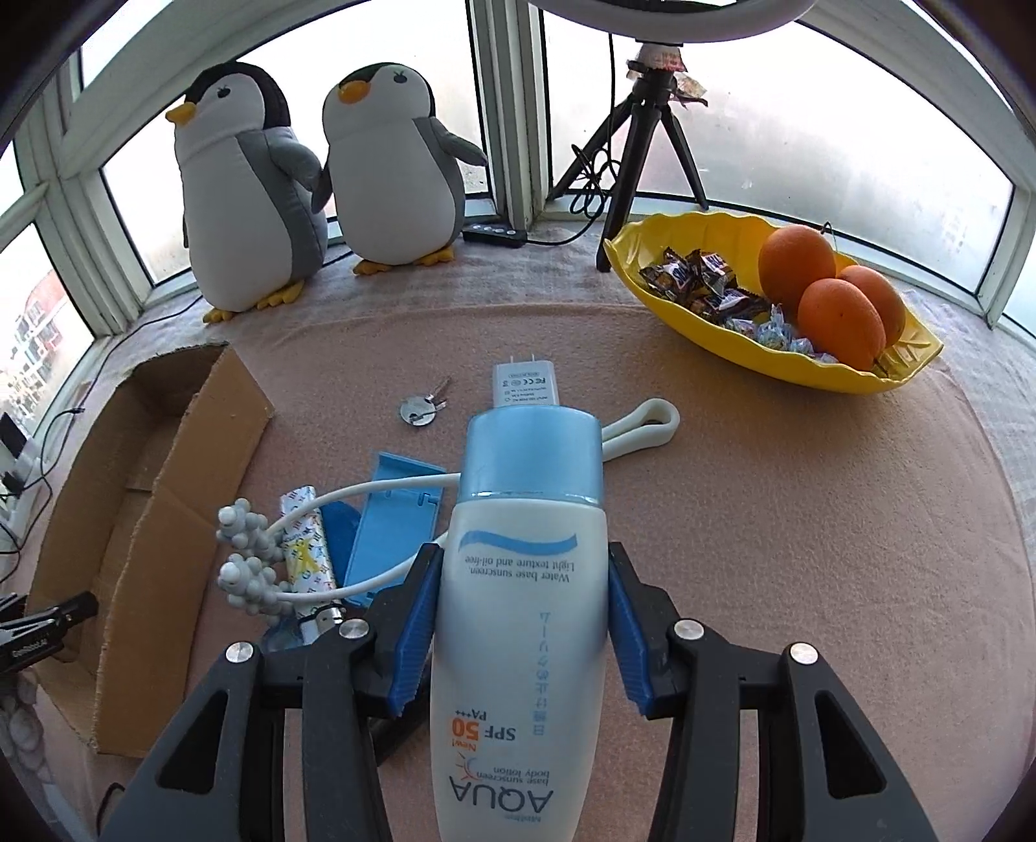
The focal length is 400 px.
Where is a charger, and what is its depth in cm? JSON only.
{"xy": [522, 386], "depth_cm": 21.0}
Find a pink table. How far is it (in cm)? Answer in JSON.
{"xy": [776, 519], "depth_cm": 17.7}
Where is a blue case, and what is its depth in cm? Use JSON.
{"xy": [392, 519], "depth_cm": 18.2}
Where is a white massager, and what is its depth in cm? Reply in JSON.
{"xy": [249, 557], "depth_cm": 13.0}
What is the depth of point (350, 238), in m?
0.323
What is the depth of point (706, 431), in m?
0.213
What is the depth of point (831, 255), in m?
0.223
